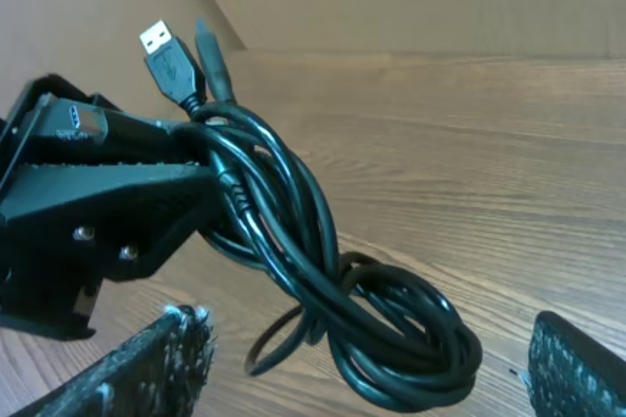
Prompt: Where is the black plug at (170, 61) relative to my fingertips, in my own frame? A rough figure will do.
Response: 86mm to the left, 29mm up, 120mm forward

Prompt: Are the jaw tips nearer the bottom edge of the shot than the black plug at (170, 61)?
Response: yes

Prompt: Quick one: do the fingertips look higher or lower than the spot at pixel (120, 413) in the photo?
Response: higher

